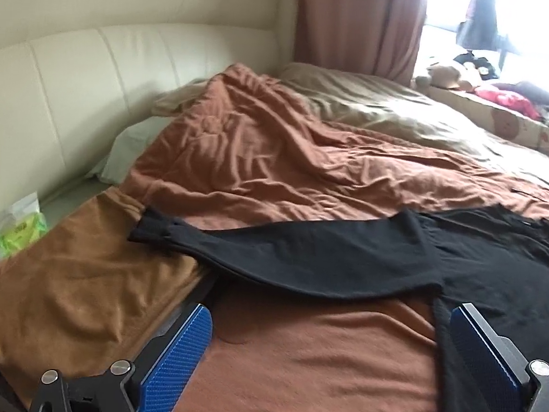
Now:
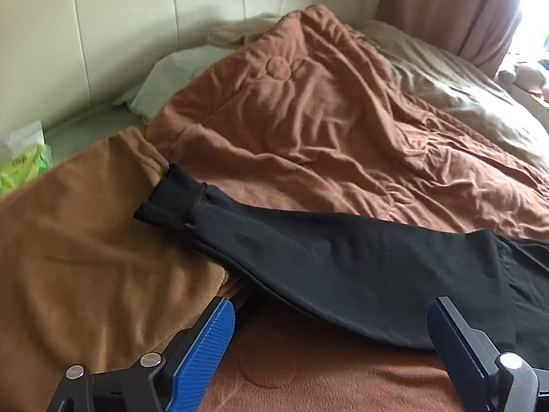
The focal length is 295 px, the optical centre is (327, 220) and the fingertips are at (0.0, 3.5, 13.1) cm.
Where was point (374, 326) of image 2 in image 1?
[313, 290]
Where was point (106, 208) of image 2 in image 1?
[104, 242]
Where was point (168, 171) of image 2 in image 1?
[145, 211]
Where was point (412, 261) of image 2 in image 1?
[340, 244]
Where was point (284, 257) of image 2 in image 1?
[237, 254]
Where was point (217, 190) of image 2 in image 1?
[182, 221]
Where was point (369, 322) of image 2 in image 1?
[309, 288]
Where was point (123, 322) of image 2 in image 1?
[131, 300]
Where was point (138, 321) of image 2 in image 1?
[141, 295]
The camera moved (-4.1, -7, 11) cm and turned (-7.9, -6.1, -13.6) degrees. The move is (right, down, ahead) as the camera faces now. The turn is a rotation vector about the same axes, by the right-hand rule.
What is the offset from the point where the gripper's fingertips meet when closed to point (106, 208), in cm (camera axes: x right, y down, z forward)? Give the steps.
In image 1: (104, 242)
Lens distortion: too large to triangulate
Depth ≈ 22.4 cm
Right of the camera ≈ -21.1 cm
Down from the camera ≈ -1.1 cm
Offset = (right, down, depth) − fingertips = (-21.1, -1.1, 22.4) − (0.0, 3.5, 13.1) = (-21.1, -4.6, 9.3) cm
Between the fingers? no
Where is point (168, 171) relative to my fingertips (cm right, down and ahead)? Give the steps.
In image 1: (145, 211)
Lens distortion: too large to triangulate
Depth ≈ 27.5 cm
Right of the camera ≈ -16.7 cm
Down from the camera ≈ -5.1 cm
Offset = (right, down, depth) − fingertips = (-16.7, -5.1, 27.5) − (0.0, 3.5, 13.1) = (-16.7, -8.6, 14.4) cm
Between the fingers? no
